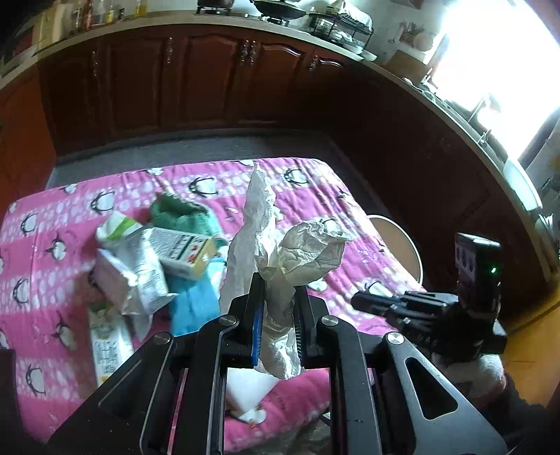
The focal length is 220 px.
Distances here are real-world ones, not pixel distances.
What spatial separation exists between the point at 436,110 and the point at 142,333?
4.527 ft

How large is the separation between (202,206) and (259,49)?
110.8cm

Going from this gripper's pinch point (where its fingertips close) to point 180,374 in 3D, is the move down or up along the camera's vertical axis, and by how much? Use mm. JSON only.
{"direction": "down", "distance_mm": 21}

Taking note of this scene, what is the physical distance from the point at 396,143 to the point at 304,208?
43.01 inches

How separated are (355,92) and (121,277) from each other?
64.81 inches

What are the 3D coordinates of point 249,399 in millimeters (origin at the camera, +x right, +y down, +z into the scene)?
(-27, 166, 162)

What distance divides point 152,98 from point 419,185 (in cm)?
156.8

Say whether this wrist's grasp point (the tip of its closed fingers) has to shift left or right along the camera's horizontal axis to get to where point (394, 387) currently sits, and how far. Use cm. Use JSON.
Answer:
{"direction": "right", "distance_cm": 3.7}

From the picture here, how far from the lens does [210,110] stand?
3.610 ft

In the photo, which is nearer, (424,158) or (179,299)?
(179,299)

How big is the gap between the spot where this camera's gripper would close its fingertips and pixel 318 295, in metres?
0.197

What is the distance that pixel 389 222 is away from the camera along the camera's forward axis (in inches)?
23.46

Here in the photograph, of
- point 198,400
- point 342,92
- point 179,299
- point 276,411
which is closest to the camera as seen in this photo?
point 198,400

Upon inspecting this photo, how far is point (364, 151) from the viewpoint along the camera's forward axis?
1344 millimetres

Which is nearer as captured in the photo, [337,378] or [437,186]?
[337,378]

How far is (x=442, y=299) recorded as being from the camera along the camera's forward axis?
0.189 m

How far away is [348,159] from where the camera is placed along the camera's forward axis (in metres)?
1.501

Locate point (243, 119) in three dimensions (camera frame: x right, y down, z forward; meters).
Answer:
(-0.216, -0.709, 1.261)

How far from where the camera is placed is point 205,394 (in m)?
0.044

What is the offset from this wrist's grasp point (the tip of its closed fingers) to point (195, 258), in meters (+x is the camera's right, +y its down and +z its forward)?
(-0.090, -0.003, 0.094)

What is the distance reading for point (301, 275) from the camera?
10.5cm

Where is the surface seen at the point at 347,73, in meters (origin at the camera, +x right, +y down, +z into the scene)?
(0.490, -1.094, 1.166)

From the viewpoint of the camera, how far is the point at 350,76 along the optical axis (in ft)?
3.907

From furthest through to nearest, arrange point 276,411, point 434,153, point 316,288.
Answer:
point 434,153
point 316,288
point 276,411

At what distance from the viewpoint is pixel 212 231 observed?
0.281 meters

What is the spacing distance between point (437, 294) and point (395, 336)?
21.2cm

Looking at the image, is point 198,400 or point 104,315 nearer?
point 198,400
